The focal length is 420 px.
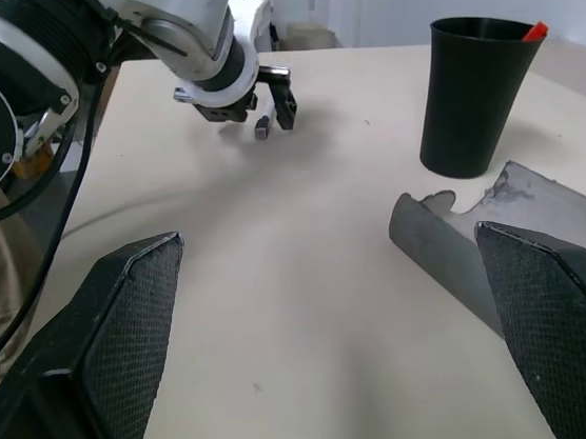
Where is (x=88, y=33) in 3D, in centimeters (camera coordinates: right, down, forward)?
(-10.8, -9.9, 21.8)

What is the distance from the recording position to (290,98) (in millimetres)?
386

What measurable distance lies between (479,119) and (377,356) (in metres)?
0.210

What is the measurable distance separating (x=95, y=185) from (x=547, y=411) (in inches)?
13.69

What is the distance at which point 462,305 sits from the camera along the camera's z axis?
0.237 m

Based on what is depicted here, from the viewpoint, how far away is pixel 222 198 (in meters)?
0.327

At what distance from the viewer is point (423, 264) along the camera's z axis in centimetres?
26.0

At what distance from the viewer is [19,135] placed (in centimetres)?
19.4

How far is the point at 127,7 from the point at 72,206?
0.161 meters

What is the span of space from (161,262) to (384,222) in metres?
0.234

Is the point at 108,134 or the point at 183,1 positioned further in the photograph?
the point at 108,134

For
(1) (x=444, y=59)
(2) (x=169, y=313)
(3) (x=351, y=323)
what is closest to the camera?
(2) (x=169, y=313)

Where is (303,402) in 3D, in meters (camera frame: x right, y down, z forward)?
(0.005, 0.083, 0.189)

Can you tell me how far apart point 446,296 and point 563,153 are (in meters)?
0.240

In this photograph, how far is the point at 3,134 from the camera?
0.189 metres

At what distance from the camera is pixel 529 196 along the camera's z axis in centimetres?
30.0

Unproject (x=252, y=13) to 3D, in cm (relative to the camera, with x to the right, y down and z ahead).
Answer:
(-3.4, -17.2, 34.6)

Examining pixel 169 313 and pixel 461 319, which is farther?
pixel 461 319

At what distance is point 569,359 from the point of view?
0.224 feet

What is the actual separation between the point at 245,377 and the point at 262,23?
30.7 cm

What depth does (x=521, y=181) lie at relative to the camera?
0.304 m

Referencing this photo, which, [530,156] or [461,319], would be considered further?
[530,156]

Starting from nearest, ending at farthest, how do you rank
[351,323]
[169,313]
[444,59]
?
[169,313] → [351,323] → [444,59]
